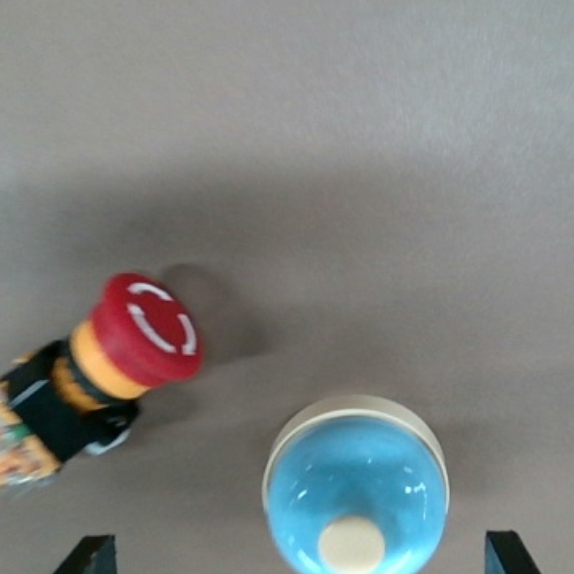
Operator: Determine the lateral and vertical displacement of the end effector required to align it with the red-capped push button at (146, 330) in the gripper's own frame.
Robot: 4.7 centimetres to the left and 5.3 centimetres up
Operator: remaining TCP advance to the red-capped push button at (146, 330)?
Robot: roughly 2.8 centimetres
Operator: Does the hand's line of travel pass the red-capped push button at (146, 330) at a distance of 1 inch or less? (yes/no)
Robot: no
